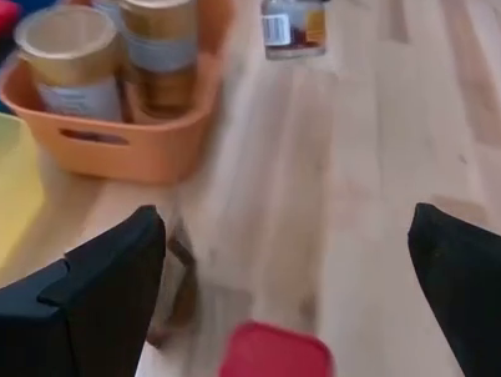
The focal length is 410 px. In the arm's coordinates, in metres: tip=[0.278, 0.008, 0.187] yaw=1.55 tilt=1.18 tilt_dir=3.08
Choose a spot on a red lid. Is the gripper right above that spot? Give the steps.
Red lid: pixel (272, 352)
Where the gripper would land: (255, 359)
Gap right in the image ≈ 0.007 m
Gap up in the image ≈ 0.003 m
Image right, in the arm's axes = (cos(yaw), sin(yaw)) = (cos(1.55), sin(1.55)) = (0.021, 1.000)
Image up, in the arm's axes = (-sin(yaw), cos(yaw)) = (-1.000, 0.021)
Move = gap right × image right + gap up × image up = 0.007 × (0.021, 1.000) + 0.003 × (-1.000, 0.021) = (-0.003, 0.007) m
New position = tip + move = (0.278, 0.008) + (-0.003, 0.007) = (0.275, 0.015) m
Length of the move = √((-0.003)² + 0.007²) = 0.008 m
Lined up (within 0.02 m)? 0.008 < 0.02, so yes
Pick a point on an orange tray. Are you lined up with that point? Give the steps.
Orange tray: pixel (152, 156)
Where the gripper would land: (255, 359)
Gap right in the image ≈ -0.070 m
Gap up in the image ≈ 0.144 m
Image right, in the arm's axes = (cos(yaw), sin(yaw)) = (cos(1.55), sin(1.55)) = (0.021, 1.000)
Image up, in the arm's axes = (-sin(yaw), cos(yaw)) = (-1.000, 0.021)
Move = gap right × image right + gap up × image up = -0.070 × (0.021, 1.000) + 0.144 × (-1.000, 0.021) = (-0.145, -0.067) m
New position = tip + move = (0.278, 0.008) + (-0.145, -0.067) = (0.133, -0.059) m
Length of the move = √((-0.145)² + (-0.067)²) = 0.160 m
Lined up (within 0.02 m)? 0.160 ≥ 0.02, so no
